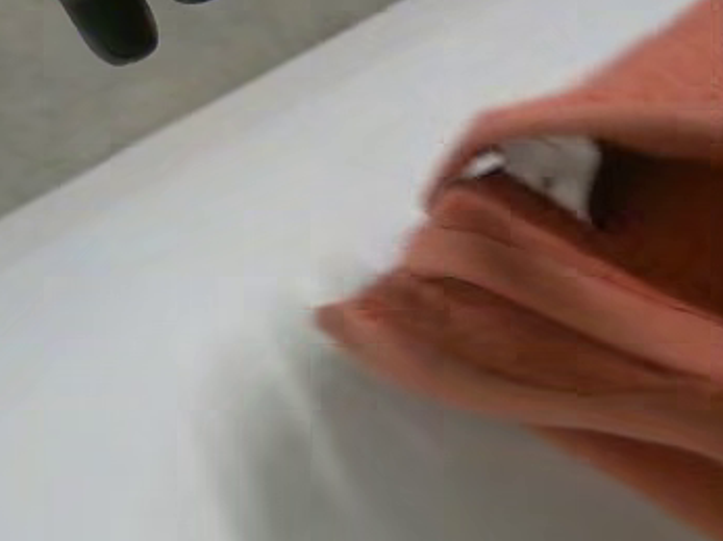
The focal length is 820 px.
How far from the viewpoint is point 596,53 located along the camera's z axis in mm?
518

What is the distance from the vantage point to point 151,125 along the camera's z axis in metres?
0.657

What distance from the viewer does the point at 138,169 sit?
609 millimetres

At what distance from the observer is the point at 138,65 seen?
642 mm

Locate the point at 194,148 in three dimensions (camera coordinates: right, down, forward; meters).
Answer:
(-0.119, -0.088, 0.603)

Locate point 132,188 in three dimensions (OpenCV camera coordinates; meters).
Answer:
(-0.158, -0.058, 0.588)

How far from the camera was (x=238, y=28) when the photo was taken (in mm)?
658

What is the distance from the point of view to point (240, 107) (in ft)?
2.077

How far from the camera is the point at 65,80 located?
630 mm

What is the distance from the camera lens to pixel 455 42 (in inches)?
23.14

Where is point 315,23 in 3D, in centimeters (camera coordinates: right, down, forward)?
(-3.7, -20.4, 67.5)

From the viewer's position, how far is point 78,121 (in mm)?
642
